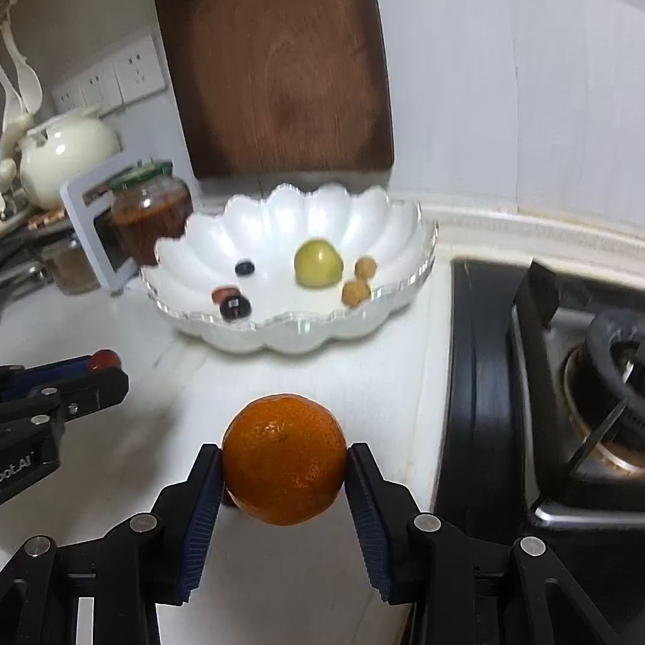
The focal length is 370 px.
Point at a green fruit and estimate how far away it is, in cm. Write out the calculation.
Pixel: (320, 266)
Opposite edges: (318, 239), (318, 288)
Size in pixels = 288 - 239 = 49 px
Real size ≈ 4.7 cm
Depth = focal length * real size / size in pixels = 370 * 4.7 / 49 = 35.5 cm
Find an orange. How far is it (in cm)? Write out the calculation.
Pixel: (283, 448)
Opposite edges: (223, 459), (345, 459)
Size in pixels = 345 - 223 = 122 px
Real size ≈ 3.9 cm
Depth = focal length * real size / size in pixels = 370 * 3.9 / 122 = 11.8 cm
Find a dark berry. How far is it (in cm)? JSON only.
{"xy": [236, 307], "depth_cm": 33.6}
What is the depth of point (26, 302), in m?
0.539
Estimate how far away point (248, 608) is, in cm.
16.6
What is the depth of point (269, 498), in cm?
10.7
